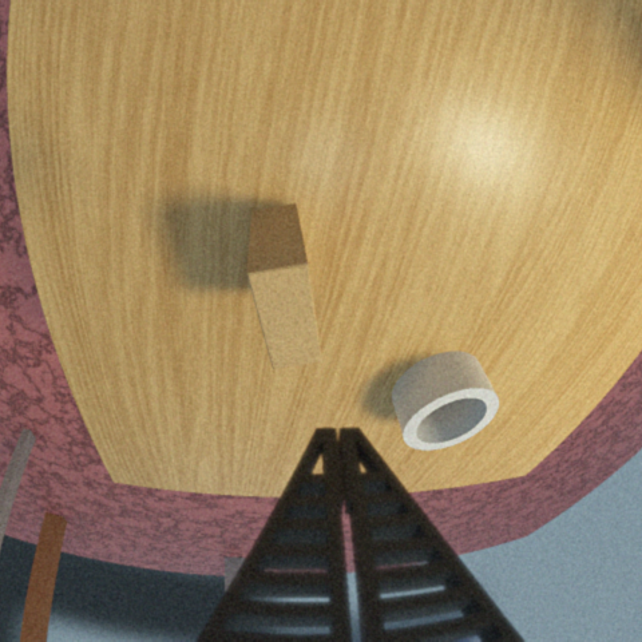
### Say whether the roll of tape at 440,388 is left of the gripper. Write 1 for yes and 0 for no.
0

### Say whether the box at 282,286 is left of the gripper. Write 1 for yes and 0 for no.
1

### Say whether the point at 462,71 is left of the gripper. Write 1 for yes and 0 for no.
0

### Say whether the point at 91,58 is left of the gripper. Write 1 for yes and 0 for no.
1

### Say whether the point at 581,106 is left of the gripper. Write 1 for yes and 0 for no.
0

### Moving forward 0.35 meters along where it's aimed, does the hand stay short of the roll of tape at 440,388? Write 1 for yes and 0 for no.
0

